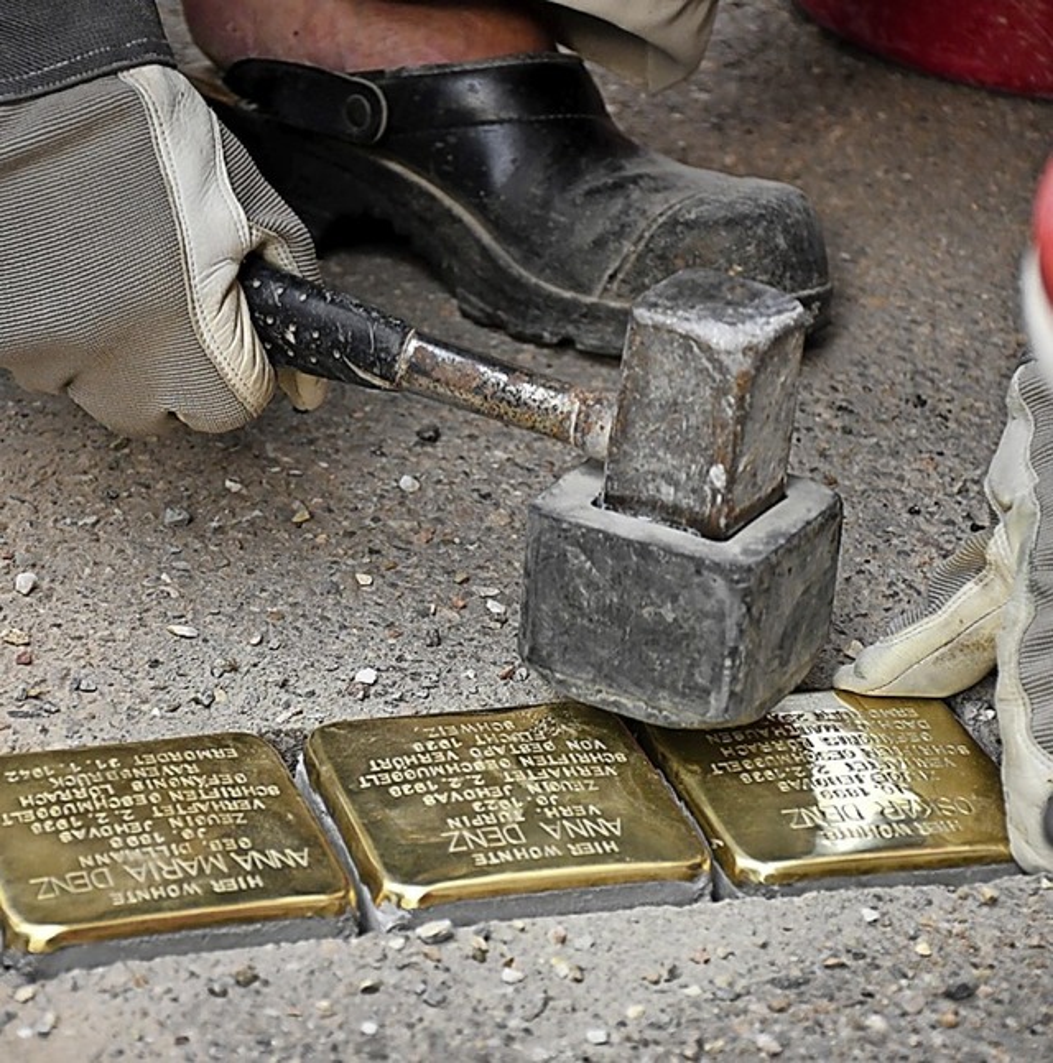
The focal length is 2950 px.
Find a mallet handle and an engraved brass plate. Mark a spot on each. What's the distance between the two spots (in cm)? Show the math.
Mallet handle: pixel (413, 359), depth ≈ 88.5 cm
Engraved brass plate: pixel (499, 805), depth ≈ 86.6 cm
Gap in the image plane ≈ 13.5 cm
Depth gap = 88.5 − 86.6 = 1.9 cm
Total distance = √(gap in the image plane² + depth gap²) = √(13.5² + 1.9²) = 13.6 cm
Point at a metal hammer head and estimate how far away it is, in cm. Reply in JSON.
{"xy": [706, 402], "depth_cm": 83.1}
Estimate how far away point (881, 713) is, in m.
0.930
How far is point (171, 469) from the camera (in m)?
1.028
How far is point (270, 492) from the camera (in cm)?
102.1
